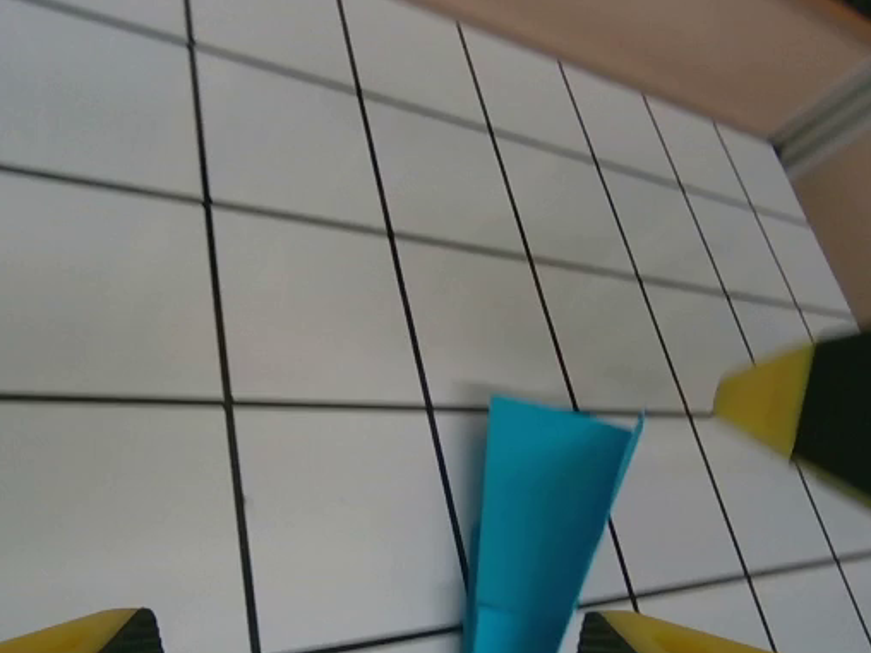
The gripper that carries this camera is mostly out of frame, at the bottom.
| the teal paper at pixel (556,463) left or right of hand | right |
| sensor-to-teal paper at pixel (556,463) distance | 33.2 centimeters |
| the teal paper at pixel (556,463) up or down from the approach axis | down |
